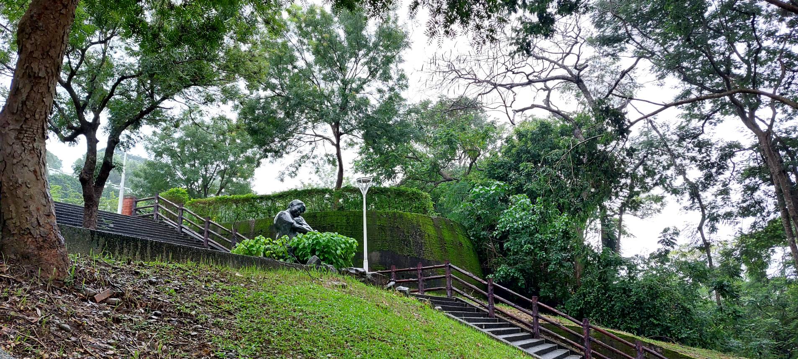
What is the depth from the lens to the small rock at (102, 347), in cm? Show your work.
Opposite edges: (87, 345), (114, 348)
True size across the line of sight ≈ 21.5 cm
Size in the image = √((114 - 87)² + (348 - 345)²) = 27 px
Focal length ≈ 450 px
Depth = focal length × true size / size in the image = 450 × 21.5 / 27 = 358.3 cm
